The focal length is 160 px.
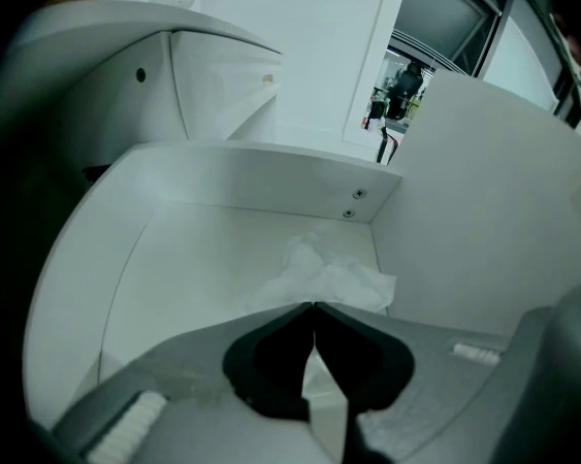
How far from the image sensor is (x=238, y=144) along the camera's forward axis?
12.6cm

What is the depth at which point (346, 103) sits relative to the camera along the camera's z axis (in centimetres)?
72.2

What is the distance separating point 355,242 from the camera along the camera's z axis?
169mm

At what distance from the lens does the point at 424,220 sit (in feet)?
0.321

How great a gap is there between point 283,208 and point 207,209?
0.089m

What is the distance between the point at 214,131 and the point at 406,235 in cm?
25.3

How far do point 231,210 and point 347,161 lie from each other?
0.443ft

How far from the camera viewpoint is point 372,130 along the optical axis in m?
0.854

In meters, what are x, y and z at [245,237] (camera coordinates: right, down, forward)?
(-0.048, 0.006, 0.163)

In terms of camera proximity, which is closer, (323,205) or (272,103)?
(323,205)

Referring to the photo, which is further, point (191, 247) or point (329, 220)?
point (329, 220)

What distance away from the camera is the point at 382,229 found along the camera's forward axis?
0.157m

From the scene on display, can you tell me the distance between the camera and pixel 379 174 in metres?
0.129

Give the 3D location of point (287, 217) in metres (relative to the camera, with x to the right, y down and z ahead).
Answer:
(-0.004, -0.017, 0.178)

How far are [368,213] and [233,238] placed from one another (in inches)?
6.10

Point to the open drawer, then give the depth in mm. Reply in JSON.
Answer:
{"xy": [232, 178], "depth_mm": 150}

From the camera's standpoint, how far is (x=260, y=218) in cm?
17.5

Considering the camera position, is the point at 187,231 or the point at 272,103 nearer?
the point at 187,231
